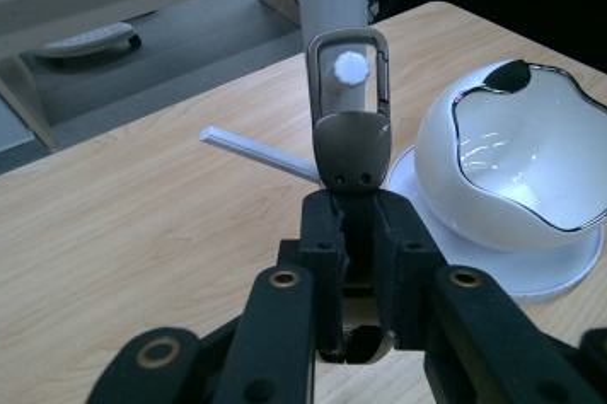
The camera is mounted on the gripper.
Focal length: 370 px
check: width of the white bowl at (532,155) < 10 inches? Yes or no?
Yes.
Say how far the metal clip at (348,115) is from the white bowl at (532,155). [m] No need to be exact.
0.25 metres.
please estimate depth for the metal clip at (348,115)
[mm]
110 millimetres.
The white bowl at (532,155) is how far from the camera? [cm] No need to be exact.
29 centimetres.
